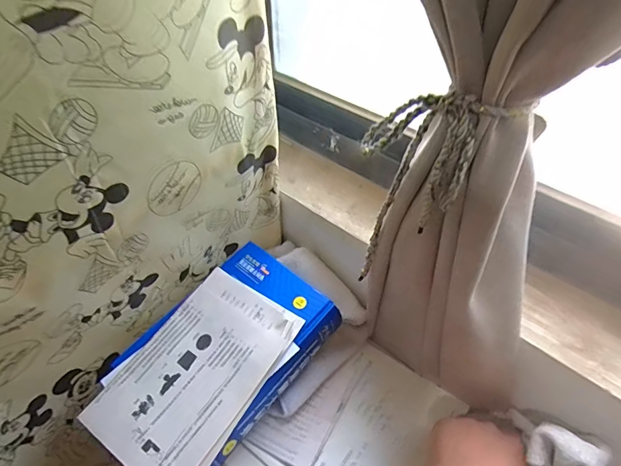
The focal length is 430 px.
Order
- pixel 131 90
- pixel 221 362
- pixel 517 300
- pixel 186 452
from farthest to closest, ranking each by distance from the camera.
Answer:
1. pixel 221 362
2. pixel 186 452
3. pixel 517 300
4. pixel 131 90

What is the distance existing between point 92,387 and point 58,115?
35.4 cm

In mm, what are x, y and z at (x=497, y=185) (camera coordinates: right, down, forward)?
(123, -31, 280)

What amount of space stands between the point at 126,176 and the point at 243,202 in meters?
0.171

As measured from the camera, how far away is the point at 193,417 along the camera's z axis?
0.431 meters

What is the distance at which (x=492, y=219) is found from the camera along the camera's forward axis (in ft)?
0.957

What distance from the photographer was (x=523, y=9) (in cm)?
21.5

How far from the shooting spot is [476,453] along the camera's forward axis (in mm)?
402

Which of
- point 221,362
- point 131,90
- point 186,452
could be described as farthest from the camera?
point 221,362

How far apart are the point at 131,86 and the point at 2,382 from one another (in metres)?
0.292

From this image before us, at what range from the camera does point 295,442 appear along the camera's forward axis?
1.547 ft

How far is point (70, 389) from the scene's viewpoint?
47.6 cm

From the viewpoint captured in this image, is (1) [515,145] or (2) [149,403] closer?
(1) [515,145]

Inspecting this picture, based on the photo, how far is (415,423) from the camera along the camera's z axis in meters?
0.490

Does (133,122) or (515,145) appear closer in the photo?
(515,145)

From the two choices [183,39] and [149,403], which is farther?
[149,403]

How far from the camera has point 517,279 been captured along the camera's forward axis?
1.187 feet

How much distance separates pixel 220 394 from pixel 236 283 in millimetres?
132

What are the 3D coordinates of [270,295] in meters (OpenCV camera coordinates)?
(-0.048, 0.074, 0.512)

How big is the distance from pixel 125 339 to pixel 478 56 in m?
0.466

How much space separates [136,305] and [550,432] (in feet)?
1.403

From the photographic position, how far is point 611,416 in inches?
20.51

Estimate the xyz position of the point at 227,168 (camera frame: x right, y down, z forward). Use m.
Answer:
(-0.087, -0.068, 0.442)
